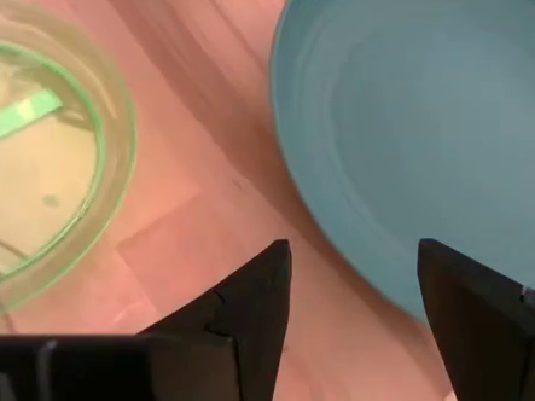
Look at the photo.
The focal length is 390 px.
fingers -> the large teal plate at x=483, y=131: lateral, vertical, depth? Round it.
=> Right by 4 inches, up by 0 inches, forward by 6 inches.
